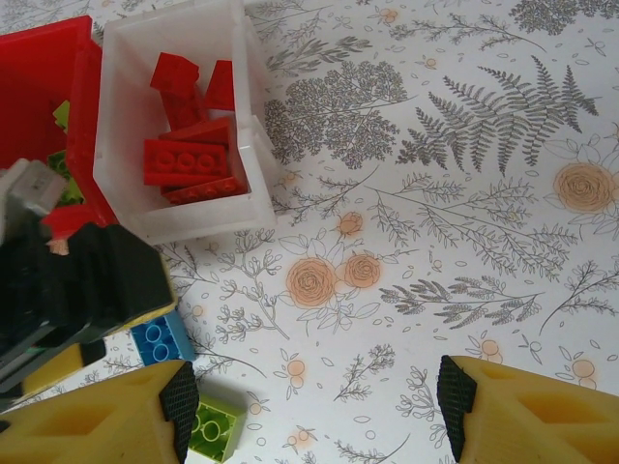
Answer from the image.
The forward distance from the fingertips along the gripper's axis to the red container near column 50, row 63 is 31.9 centimetres.
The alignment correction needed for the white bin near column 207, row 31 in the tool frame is 8.5 centimetres to the left and 9.1 centimetres up.
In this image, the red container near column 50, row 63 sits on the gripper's left.
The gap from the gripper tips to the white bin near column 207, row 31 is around 30.6 centimetres.
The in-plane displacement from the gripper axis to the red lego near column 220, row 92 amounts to 7.7 centimetres to the left and 4.4 centimetres up.
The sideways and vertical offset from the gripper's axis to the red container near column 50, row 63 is 24.6 centimetres to the left and 6.7 centimetres up.
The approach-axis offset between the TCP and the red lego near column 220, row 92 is 26.9 centimetres.
